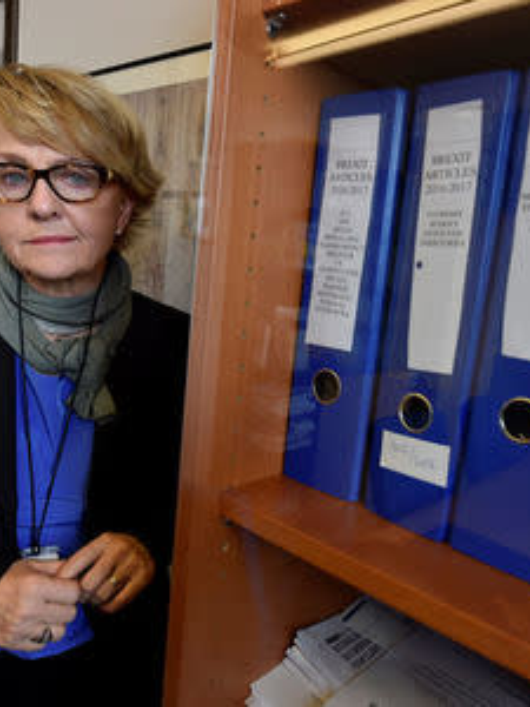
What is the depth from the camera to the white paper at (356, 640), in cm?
64.6
